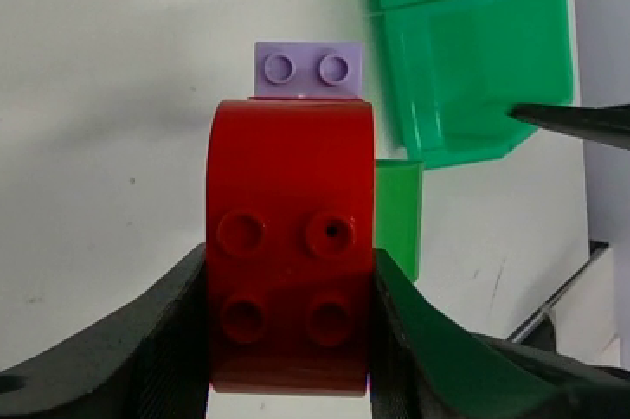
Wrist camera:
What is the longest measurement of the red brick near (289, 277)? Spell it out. six centimetres
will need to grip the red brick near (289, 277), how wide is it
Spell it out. three centimetres
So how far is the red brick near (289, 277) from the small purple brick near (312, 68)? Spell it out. eight centimetres
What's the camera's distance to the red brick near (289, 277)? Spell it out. thirteen centimetres
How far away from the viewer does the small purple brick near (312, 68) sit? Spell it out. twenty centimetres
